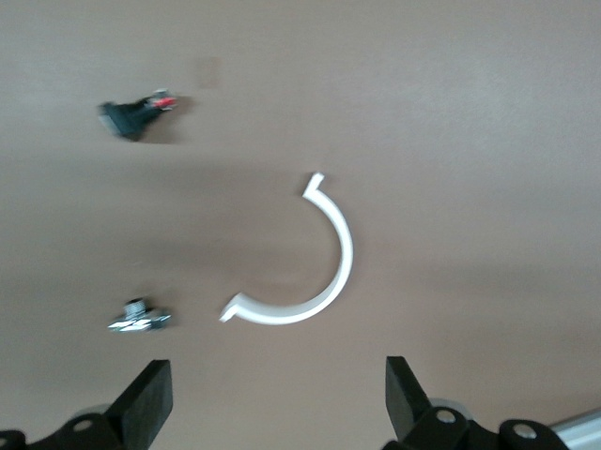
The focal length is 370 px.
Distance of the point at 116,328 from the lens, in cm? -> 42
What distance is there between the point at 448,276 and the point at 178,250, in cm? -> 31
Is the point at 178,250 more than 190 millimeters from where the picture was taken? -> Yes
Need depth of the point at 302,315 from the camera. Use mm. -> 413
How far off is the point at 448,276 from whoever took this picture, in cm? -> 41
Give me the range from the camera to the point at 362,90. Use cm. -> 36
